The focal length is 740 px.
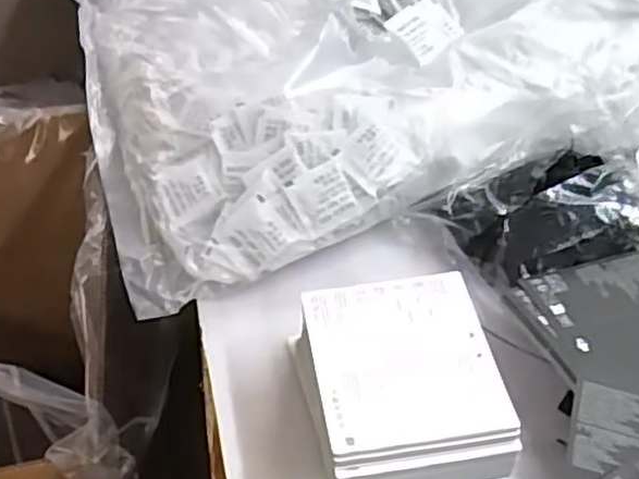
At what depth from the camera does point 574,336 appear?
0.427 m

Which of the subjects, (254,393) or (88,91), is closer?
(254,393)

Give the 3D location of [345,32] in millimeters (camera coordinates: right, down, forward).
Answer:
(19, -153, 560)

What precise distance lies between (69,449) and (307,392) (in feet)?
0.843

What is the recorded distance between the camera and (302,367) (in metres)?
0.448

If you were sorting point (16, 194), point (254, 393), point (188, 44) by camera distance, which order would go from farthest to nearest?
point (16, 194)
point (188, 44)
point (254, 393)

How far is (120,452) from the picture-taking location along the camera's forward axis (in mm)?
596

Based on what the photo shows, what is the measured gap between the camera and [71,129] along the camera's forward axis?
0.934 metres

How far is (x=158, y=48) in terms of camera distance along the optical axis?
0.576m

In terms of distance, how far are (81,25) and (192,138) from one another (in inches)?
8.13

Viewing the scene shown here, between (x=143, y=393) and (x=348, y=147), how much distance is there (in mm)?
299

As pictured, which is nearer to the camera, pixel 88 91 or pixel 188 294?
pixel 188 294

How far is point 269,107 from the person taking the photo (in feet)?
1.654

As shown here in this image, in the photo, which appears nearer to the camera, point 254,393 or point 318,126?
point 254,393

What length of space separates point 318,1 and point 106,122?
0.190m

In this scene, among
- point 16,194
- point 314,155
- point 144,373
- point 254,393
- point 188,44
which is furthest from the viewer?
point 16,194

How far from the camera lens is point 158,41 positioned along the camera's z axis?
1.915ft

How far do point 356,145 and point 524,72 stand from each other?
0.572 ft

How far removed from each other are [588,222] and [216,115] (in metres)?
0.255

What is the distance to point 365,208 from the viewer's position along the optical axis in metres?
0.498

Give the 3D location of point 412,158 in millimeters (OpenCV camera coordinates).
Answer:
(61, -54, 502)

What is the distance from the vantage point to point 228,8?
589 millimetres

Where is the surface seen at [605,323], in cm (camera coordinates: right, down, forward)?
(16.6, 4.9, 43.2)
